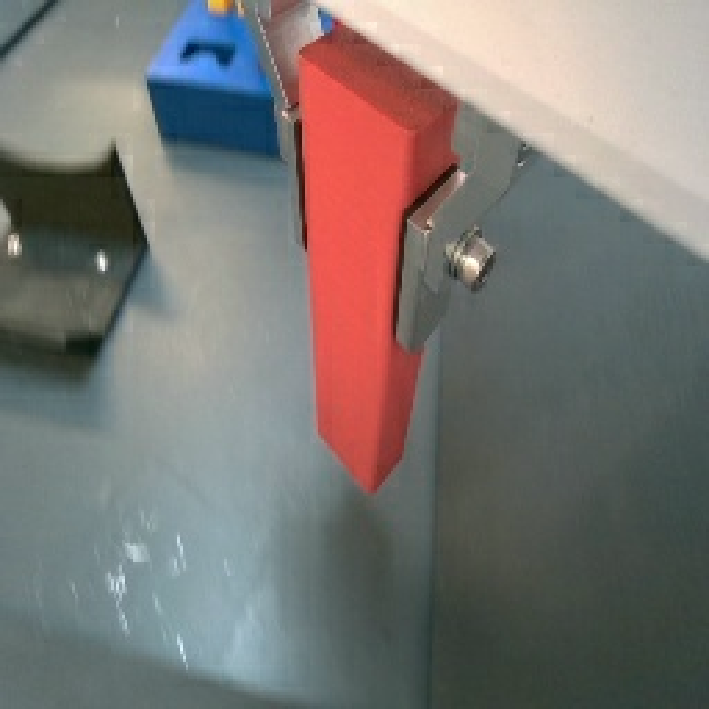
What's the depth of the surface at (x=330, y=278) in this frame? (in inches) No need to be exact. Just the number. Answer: 6
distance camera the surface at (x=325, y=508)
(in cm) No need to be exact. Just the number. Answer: 27
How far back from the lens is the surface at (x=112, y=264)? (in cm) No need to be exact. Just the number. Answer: 35
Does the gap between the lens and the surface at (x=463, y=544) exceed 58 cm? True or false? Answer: False.
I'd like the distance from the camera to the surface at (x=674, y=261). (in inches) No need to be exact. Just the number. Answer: 8
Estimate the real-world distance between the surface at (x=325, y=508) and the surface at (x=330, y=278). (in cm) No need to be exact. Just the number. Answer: 15
